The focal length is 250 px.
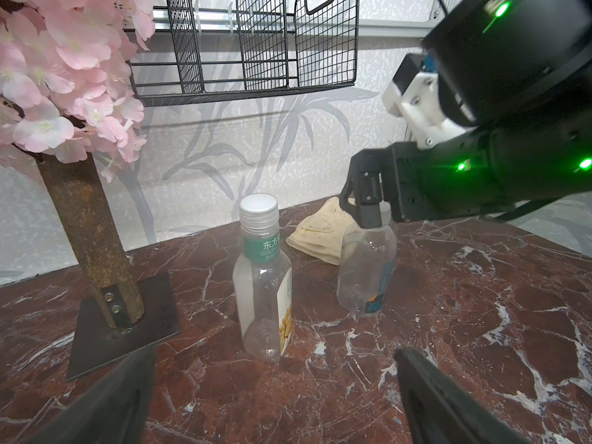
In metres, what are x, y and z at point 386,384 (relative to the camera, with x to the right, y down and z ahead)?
(0.107, 0.184, 0.313)

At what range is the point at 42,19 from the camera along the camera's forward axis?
6.47 inches

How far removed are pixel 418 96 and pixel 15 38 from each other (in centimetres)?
32.1

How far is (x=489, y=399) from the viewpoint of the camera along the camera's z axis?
0.306 m

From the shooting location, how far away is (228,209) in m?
0.634

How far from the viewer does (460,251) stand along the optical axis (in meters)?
0.537

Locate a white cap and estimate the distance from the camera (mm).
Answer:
[258, 207], 242 mm

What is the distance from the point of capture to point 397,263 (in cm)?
50.0

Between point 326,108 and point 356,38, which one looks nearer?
point 356,38

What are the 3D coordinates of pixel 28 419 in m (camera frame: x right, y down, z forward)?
(-0.304, 0.210, 0.257)

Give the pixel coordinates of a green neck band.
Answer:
(261, 249)

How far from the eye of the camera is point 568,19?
125 millimetres

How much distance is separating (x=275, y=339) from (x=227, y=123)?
44.3 centimetres

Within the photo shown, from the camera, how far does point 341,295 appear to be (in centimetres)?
39.3

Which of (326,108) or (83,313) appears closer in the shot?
(83,313)

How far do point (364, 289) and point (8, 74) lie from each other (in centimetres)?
40.7

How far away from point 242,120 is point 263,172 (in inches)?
5.24

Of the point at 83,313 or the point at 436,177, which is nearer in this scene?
the point at 436,177

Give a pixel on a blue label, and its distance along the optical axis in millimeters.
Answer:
(385,278), 357 millimeters

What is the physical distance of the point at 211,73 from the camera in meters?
0.481
